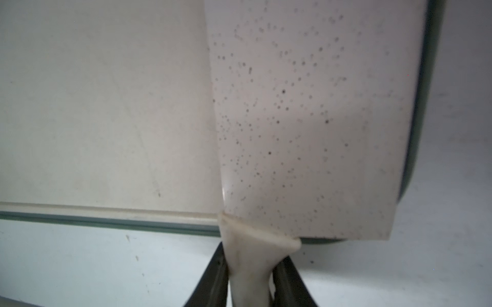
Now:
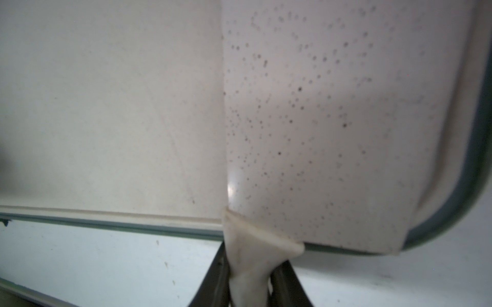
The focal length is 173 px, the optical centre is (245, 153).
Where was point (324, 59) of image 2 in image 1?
moved
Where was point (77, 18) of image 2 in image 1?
out of view
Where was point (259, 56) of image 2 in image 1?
moved
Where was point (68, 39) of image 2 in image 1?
out of view
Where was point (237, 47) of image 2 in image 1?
moved
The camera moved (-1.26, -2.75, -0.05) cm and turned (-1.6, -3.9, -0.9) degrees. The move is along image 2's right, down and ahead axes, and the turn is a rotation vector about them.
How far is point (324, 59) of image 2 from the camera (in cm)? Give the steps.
In image 1: it moved, so can't triangulate
Depth ≈ 5.9 cm
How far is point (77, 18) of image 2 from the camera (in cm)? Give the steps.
In image 1: out of view, so can't triangulate
Depth ≈ 7.7 cm
